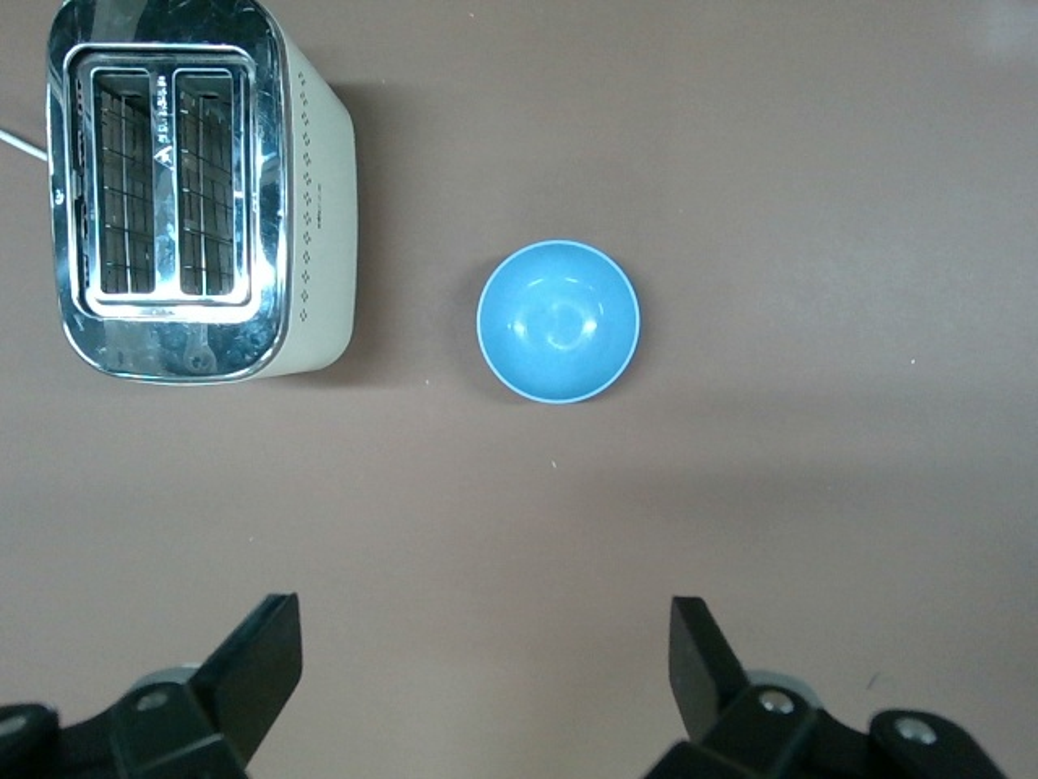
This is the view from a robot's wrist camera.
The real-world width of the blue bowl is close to 0.138 m.
